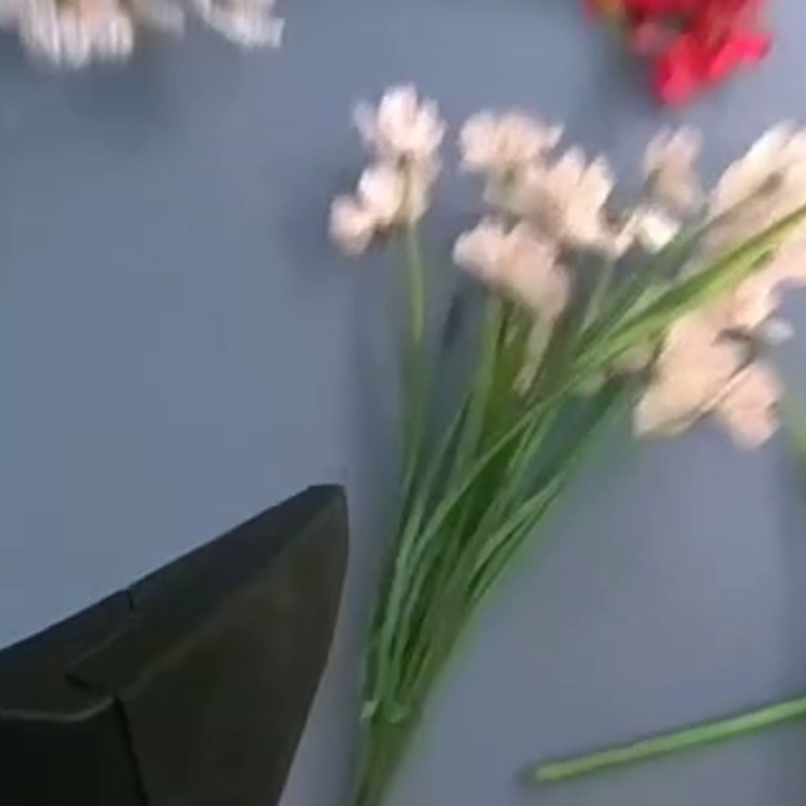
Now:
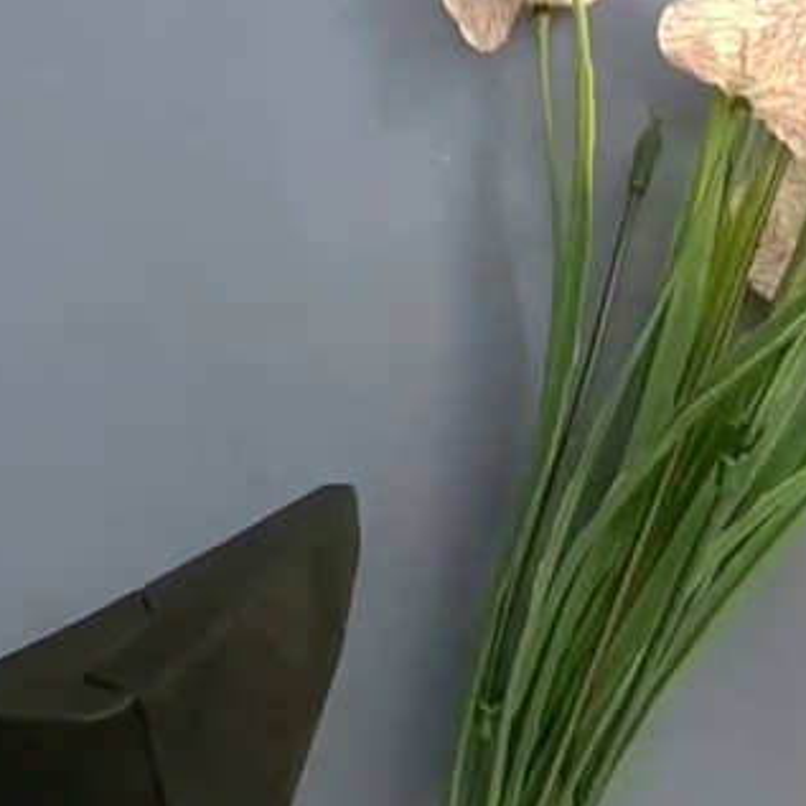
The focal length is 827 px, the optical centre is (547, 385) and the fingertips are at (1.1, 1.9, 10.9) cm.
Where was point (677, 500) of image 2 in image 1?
[475, 512]
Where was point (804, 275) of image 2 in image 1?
[543, 381]
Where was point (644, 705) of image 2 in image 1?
[458, 629]
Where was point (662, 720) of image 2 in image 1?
[476, 637]
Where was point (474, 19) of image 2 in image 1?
[346, 239]
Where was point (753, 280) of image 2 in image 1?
[516, 383]
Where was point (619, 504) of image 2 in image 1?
[443, 516]
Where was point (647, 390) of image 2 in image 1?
[459, 448]
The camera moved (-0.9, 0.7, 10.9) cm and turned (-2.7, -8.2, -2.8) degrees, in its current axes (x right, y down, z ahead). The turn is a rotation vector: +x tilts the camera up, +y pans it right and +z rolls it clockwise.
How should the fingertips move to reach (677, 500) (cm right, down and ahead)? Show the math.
Match in image 1: (475, 512)
Lens distortion: small
Without the rotation = (475, 512) rotated by (2.7, 8.2, 2.8) degrees = (589, 471)
Shift in x = 589 − 677 = -88 px
Pixels from centre = 589 − 547 = 42 px
Depth = (focal length × move right − pixels from centre × move ahead) ÷ shift = (827 × (-0.9) − 42 × 10.9) ÷ (-88) = (-744.3 − 457.8) ÷ (-88) = -1202.1 ÷ (-88) = 13.7 cm
Right of the camera = (x − centre x) × depth ÷ focal length = (677 − 547) × 13.7 ÷ 827 = 2.2 cm
Down from the camera = (y − centre y) × depth ÷ focal length = (500 − 385) × 13.7 ÷ 827 = 1.9 cm
From the fingertips = (right, down, depth) − fingertips = (2.2, 1.9, 13.7) − (1.1, 1.9, 10.9) = (1.1, 0.0, 2.8) cm
Is that point where the fingertips would close? no
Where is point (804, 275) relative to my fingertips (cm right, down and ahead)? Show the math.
Match in image 1: (543, 381)
Lens distortion: small
Without the rotation = (543, 381) rotated by (2.7, 8.2, 2.8) degrees = (663, 344)
Shift in x = 663 − 804 = -141 px
Pixels from centre = 663 − 547 = 116 px
Depth = (focal length × move right − pixels from centre × move ahead) ÷ shift = (827 × (-0.9) − 116 × 10.9) ÷ (-141) = (-744.3 − 1264.4) ÷ (-141) = -2008.7 ÷ (-141) = 14.2 cm
Right of the camera = (x − centre x) × depth ÷ focal length = (804 − 547) × 14.2 ÷ 827 = 4.4 cm
Down from the camera = (y − centre y) × depth ÷ focal length = (275 − 385) × 14.2 ÷ 827 = -1.9 cm
From the fingertips = (right, down, depth) − fingertips = (4.4, -1.9, 14.2) − (1.1, 1.9, 10.9) = (3.3, -3.8, 3.3) cm
Is that point where the fingertips would close? no
